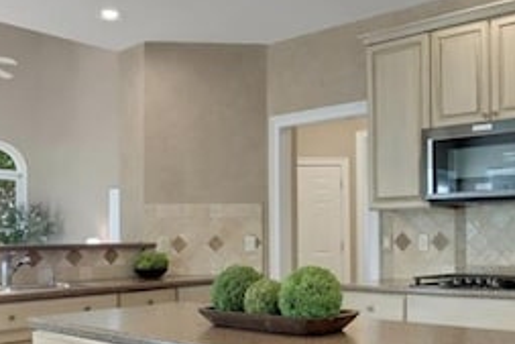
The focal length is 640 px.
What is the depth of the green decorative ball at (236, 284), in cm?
189.5
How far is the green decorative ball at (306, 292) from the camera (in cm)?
172.8
